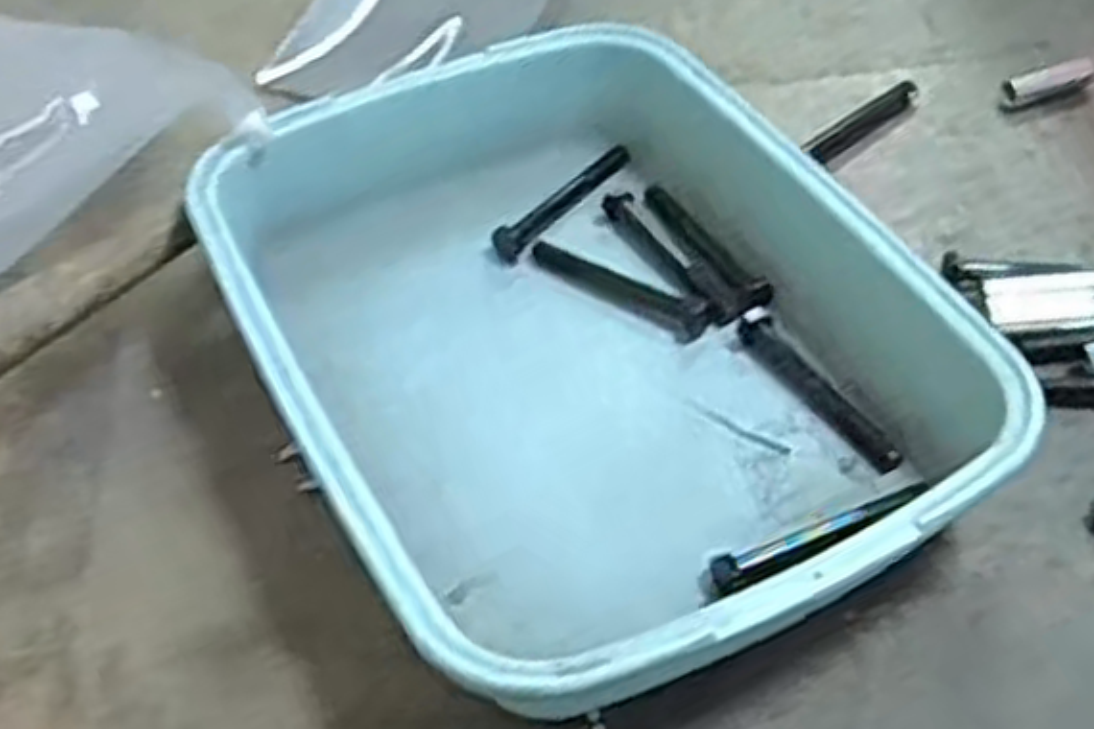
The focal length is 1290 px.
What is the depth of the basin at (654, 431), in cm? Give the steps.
Endpoints: (470, 53), (784, 631)
Physical size ≈ 26.0 cm
Apparent size = √((784 - 470)² + (631 - 53)²) = 658 px
Depth = focal length · physical size / apparent size = 1290 · 26.0 / 658 = 51.0 cm
